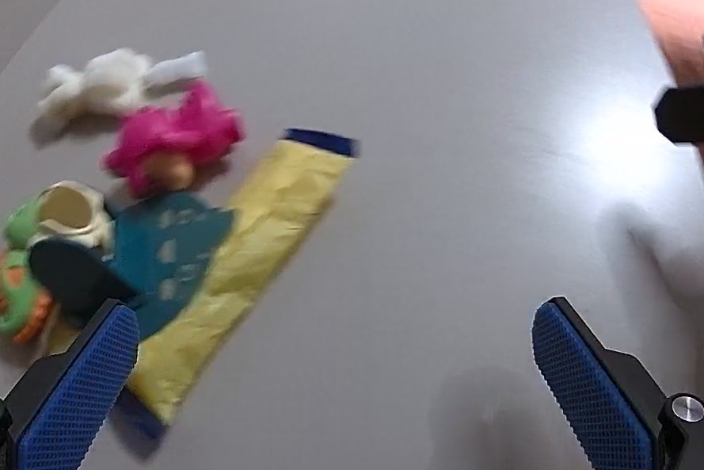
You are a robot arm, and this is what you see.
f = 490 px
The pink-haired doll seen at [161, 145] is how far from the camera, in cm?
20.7 centimeters
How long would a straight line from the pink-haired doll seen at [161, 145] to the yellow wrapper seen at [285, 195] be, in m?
0.060 meters
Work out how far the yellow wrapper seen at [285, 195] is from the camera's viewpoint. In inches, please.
8.1 inches
